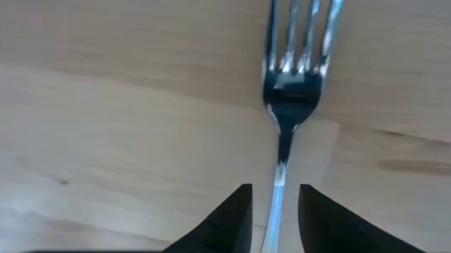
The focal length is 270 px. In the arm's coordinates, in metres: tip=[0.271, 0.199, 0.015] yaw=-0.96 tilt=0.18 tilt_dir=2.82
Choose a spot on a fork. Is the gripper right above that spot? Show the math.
Fork: at (293, 79)
Going straight down, the gripper lands at: (280, 166)
Gap right in the picture ≈ 0.004 m
Gap up in the picture ≈ 0.042 m
Picture right, in the arm's axes = (cos(yaw), sin(yaw)) = (cos(-0.96), sin(-0.96)) = (0.574, -0.819)
Picture up, in the arm's axes = (-sin(yaw), cos(yaw)) = (0.819, 0.574)
Move = gap right · picture right + gap up · picture up = 0.004 · (0.574, -0.819) + 0.042 · (0.819, 0.574) = (0.037, 0.021) m
Goal = tip + move = (0.271, 0.199) + (0.037, 0.021) = (0.308, 0.220) m
Length of the move = √(0.037² + 0.021²) = 0.043 m
Lined up (within 0.02 m)? 0.043 ≥ 0.02, so no
